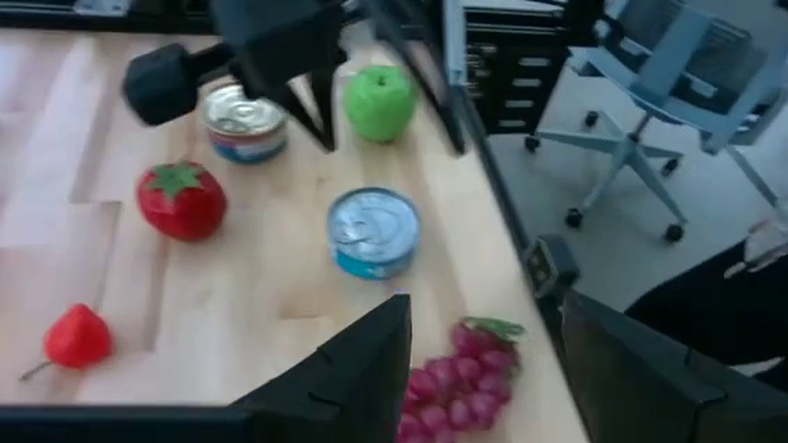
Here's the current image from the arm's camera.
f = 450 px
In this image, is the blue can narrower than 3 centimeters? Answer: No
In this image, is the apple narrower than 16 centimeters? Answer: Yes
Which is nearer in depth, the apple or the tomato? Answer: tomato
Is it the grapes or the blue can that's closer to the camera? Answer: grapes
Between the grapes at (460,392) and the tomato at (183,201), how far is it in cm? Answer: 26.5
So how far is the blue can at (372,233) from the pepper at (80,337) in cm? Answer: 22.2
